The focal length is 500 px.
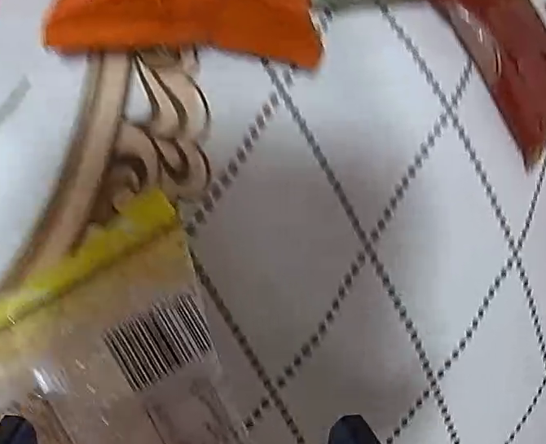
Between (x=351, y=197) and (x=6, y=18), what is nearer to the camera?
(x=6, y=18)

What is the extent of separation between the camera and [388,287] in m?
0.193

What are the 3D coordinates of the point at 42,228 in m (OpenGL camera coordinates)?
(-0.073, -0.001, -0.149)

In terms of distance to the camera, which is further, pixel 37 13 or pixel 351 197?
pixel 351 197

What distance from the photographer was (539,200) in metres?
0.228

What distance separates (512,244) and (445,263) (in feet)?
0.147

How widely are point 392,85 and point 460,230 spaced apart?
0.218 feet

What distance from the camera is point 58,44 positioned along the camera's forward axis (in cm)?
14.9

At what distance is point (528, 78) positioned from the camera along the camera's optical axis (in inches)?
8.30

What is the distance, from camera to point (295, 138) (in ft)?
0.602

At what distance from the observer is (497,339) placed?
0.702ft

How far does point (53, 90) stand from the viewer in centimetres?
15.3

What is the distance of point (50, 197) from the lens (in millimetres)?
151

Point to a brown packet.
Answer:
[507,45]

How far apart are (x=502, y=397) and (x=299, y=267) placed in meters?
0.127

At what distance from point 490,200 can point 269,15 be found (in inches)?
4.91

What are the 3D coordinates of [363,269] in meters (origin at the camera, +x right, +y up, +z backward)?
(0.035, -0.017, -0.189)
